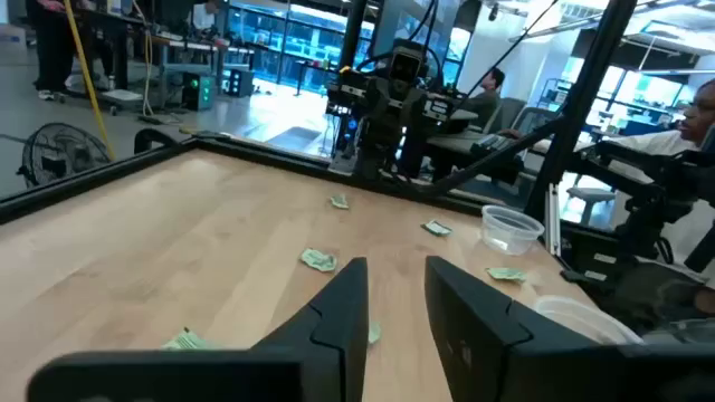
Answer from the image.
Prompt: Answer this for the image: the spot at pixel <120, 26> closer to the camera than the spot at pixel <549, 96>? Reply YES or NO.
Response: YES

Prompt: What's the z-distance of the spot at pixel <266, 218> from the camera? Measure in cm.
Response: 53cm

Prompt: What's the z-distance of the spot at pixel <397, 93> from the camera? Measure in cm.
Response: 57cm

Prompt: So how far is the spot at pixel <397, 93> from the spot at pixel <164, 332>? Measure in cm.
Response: 45cm

